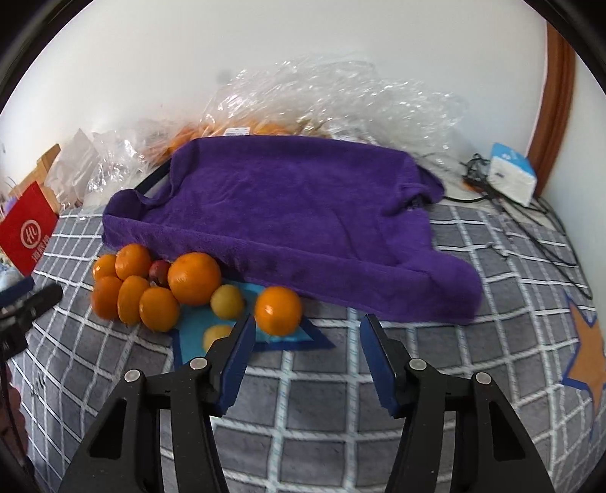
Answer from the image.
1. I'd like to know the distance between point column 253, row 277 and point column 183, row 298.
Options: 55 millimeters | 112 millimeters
55 millimeters
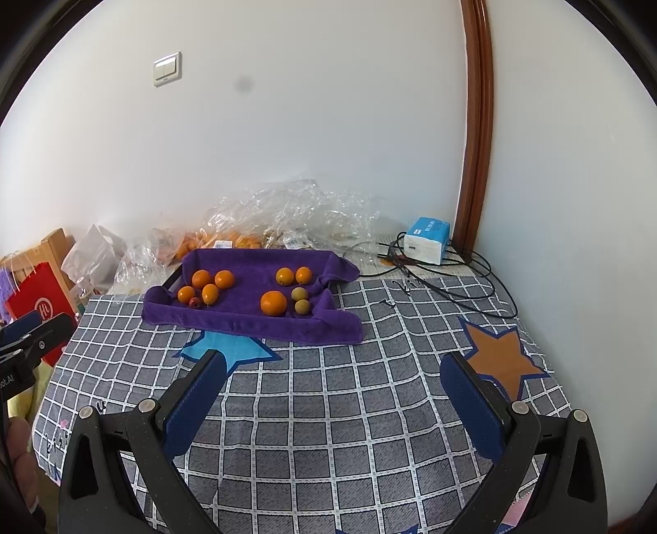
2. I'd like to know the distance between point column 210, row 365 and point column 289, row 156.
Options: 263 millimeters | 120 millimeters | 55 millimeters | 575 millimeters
575 millimeters
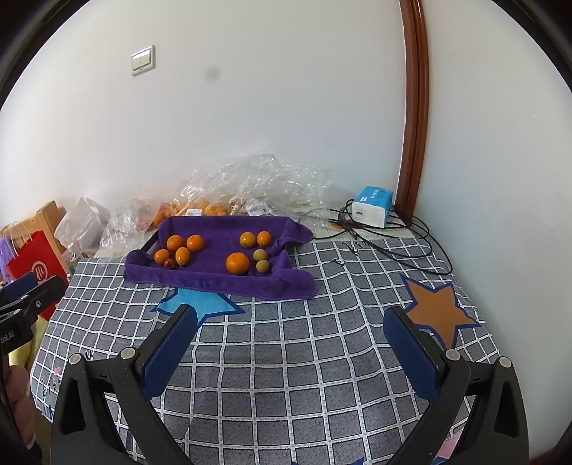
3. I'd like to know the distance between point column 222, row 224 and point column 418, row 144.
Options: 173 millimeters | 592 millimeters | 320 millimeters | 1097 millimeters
592 millimeters
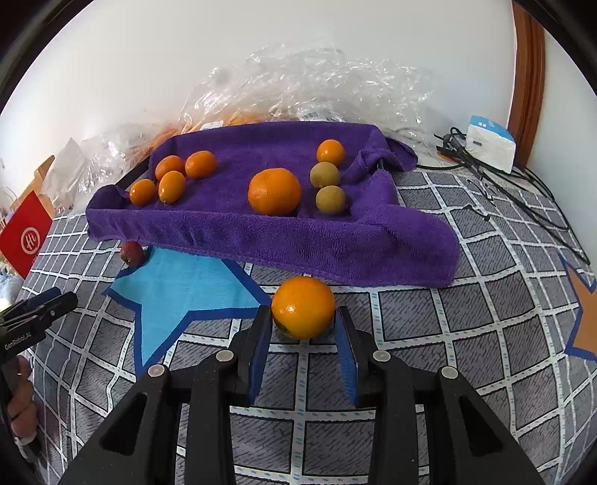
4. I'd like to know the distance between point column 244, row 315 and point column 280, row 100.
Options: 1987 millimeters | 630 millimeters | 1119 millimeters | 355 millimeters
355 millimeters
